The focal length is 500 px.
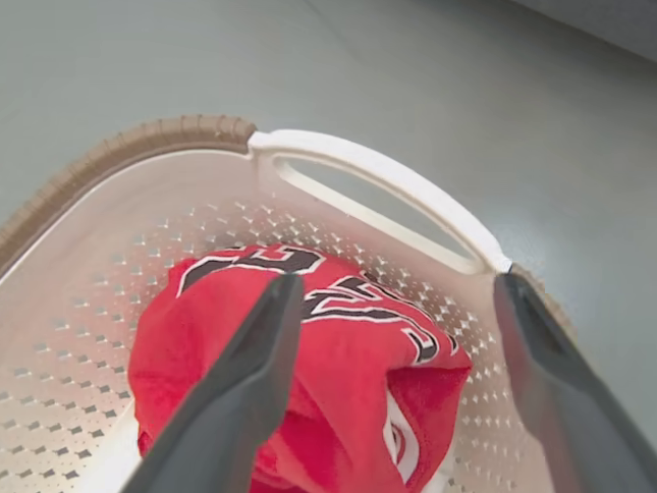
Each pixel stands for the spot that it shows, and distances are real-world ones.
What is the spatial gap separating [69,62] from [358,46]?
0.230 meters

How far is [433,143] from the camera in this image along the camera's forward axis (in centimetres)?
38.0

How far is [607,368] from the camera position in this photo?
30.8 centimetres

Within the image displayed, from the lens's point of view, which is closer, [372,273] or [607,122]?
[372,273]

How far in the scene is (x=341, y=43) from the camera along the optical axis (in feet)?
1.370

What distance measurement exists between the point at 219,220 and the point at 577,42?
0.326m

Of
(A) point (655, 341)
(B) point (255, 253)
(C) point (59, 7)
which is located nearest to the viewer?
(B) point (255, 253)

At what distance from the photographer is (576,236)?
1.116 feet

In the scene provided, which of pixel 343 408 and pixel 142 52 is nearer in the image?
pixel 343 408

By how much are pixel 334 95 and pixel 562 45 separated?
0.194 metres

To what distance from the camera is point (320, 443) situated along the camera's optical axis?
183 mm

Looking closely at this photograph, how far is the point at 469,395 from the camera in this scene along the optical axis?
22.9cm

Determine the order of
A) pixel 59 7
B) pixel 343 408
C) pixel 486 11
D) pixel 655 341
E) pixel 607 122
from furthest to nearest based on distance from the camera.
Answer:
1. pixel 59 7
2. pixel 486 11
3. pixel 607 122
4. pixel 655 341
5. pixel 343 408

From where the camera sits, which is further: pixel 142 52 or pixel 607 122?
pixel 142 52

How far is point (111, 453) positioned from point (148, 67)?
28.8cm

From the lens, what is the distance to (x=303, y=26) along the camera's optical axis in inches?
16.77

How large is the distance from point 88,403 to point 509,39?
0.399 meters

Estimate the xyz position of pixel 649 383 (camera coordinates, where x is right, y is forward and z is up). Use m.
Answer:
(0.214, 0.301, -0.092)

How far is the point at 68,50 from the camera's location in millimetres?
436

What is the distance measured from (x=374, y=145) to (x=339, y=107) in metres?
0.043

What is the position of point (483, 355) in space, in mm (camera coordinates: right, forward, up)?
(68, 212, -48)

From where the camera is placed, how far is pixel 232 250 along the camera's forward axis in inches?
11.36

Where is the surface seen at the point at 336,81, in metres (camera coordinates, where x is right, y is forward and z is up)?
(0.008, 0.406, 0.132)
